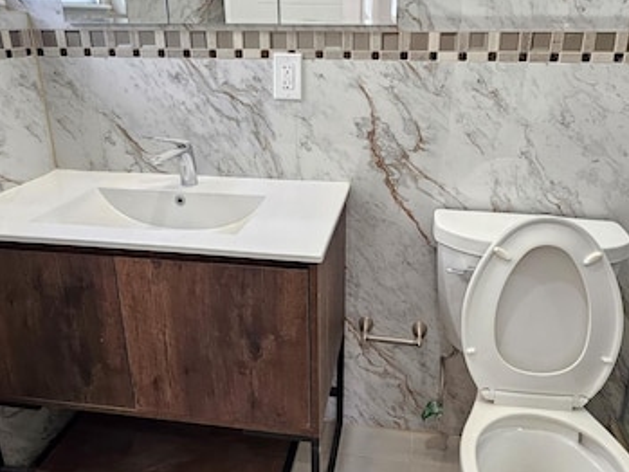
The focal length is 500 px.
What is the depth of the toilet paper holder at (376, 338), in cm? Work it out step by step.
Endpoints: (356, 329), (426, 335)
True span ~ 22.2 cm
Span in the image = sqrt((426 - 356)**2 + (335 - 329)**2) = 70 px
Depth = focal length * true span / span in the image = 500 * 22.2 / 70 = 158.6 cm
